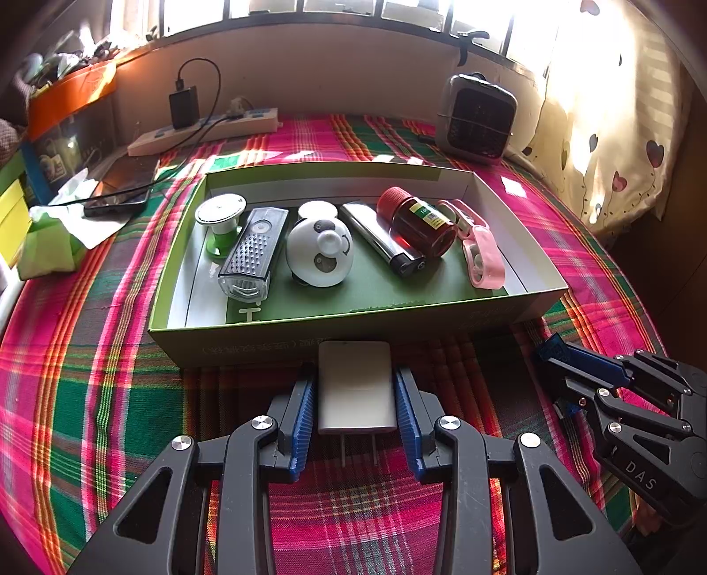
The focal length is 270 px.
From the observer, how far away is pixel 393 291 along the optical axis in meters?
0.166

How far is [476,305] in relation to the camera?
12.5 cm

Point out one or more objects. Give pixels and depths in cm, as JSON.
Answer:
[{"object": "panda-faced round gadget", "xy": [319, 252], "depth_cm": 15.3}, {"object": "white plug adapter", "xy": [355, 389], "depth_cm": 10.8}, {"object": "bike light", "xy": [254, 254], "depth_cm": 14.0}, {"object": "red-capped brown bottle", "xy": [420, 221], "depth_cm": 17.1}, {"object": "small heater", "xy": [479, 119], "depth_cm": 29.6}, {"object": "black charger", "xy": [184, 108], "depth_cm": 28.1}]

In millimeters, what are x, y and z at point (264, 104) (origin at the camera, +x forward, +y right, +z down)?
(397, -166, -371)

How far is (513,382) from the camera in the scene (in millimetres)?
136

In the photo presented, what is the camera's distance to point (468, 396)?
0.130 m

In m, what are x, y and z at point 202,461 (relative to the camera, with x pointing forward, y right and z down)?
(0.063, -0.046, 0.048)

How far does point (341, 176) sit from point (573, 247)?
0.286 m

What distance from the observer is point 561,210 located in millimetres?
315

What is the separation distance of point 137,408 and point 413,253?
19.1 cm

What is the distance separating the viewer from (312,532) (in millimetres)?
83

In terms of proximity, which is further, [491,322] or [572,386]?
[491,322]

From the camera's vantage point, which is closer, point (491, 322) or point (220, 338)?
point (220, 338)

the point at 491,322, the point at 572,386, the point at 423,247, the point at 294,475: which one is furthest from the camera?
the point at 423,247

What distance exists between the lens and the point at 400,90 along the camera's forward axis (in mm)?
409

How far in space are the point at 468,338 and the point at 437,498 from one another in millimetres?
93

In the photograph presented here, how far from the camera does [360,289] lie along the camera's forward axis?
0.536 feet

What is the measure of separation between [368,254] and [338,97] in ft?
1.385
